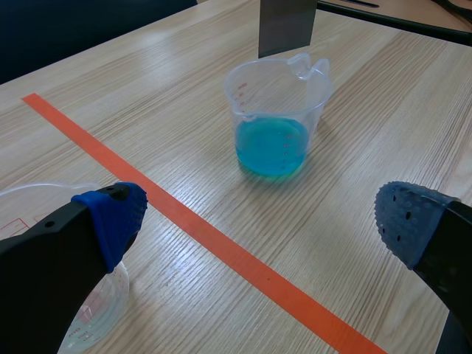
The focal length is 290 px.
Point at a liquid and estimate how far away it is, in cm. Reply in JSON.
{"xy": [271, 144], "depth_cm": 25.7}
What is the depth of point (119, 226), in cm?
9.7
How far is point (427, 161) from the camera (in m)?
0.301
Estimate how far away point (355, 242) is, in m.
0.243
